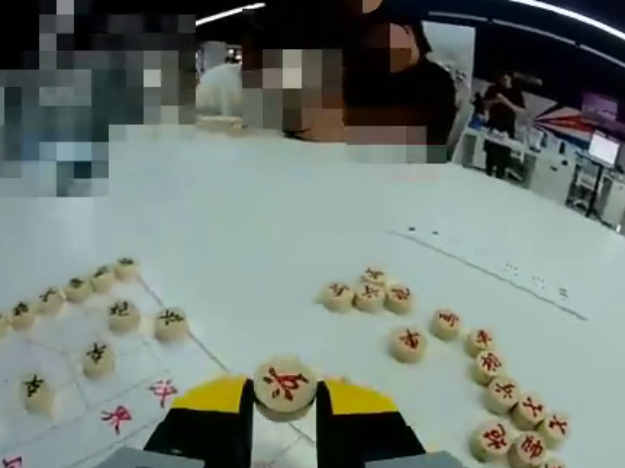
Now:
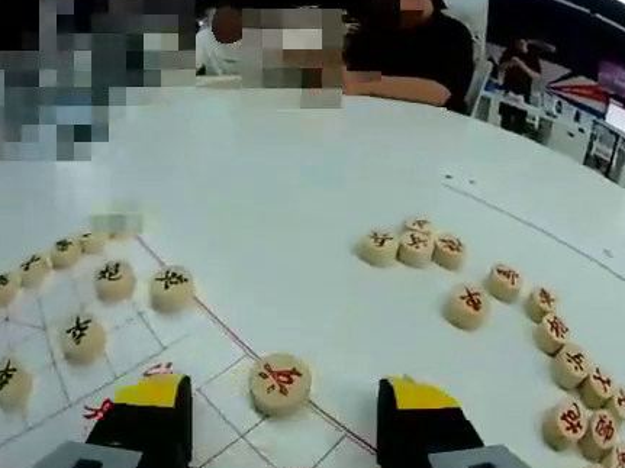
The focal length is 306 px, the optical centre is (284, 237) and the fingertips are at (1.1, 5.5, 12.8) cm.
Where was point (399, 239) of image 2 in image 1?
[354, 289]
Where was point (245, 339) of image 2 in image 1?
[228, 366]
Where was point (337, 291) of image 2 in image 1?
[300, 332]
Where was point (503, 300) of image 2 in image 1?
[444, 339]
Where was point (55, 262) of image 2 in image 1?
[69, 296]
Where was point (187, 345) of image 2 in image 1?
[184, 369]
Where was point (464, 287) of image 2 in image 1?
[406, 329]
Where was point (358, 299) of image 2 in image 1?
[317, 338]
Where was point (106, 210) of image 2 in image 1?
[110, 254]
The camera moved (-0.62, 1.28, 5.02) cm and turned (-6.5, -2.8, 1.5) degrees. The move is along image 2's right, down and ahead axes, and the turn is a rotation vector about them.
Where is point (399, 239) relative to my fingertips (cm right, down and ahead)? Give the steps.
Same point in image 1: (354, 289)
Lens distortion: too large to triangulate
Depth by eye ≈ 20.3 cm
Right of the camera ≈ 8.0 cm
Down from the camera ≈ 0.1 cm
From the fingertips = (right, down, depth) − fingertips = (8.0, 0.1, 20.3) − (1.1, 5.5, 12.8) = (6.9, -5.4, 7.5) cm
Between the fingers? no
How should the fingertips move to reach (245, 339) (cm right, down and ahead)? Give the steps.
Same point in image 1: (228, 366)
Lens distortion: too large to triangulate
Depth by eye ≈ 14.8 cm
Right of the camera ≈ -1.9 cm
Down from the camera ≈ 5.2 cm
From the fingertips = (right, down, depth) − fingertips = (-1.9, 5.2, 14.8) − (1.1, 5.5, 12.8) = (-3.0, -0.3, 2.0) cm
Between the fingers? no
